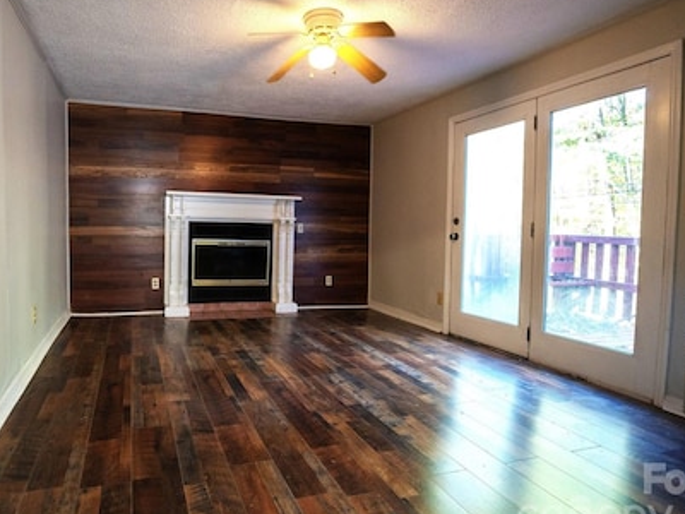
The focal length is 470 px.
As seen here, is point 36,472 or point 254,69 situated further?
point 254,69

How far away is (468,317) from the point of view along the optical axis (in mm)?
4342

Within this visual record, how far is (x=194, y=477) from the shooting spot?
1.72 meters

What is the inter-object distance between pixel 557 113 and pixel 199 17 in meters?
2.50

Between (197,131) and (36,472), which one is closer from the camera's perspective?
(36,472)

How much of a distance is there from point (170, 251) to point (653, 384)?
414 cm

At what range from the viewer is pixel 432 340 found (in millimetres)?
4244

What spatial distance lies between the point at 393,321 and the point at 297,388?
7.94ft

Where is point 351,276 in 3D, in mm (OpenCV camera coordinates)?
(75, 242, 5833)

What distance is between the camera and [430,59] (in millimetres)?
3584

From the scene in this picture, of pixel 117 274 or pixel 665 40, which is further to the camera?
pixel 117 274

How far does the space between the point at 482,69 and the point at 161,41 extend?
2440 millimetres

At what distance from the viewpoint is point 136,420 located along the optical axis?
2153 mm

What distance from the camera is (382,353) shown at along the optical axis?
3691mm

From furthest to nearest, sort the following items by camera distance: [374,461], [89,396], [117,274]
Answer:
1. [117,274]
2. [89,396]
3. [374,461]

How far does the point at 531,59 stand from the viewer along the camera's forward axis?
3.64m

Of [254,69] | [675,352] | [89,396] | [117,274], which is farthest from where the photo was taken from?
[117,274]

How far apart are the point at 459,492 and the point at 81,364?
2502 mm

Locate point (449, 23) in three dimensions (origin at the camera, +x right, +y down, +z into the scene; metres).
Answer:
(0.63, -1.42, 2.98)

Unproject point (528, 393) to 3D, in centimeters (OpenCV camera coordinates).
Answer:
(106, 80, 296)

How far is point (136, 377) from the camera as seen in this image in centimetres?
277

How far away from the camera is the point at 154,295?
487cm

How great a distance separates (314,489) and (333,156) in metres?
4.42
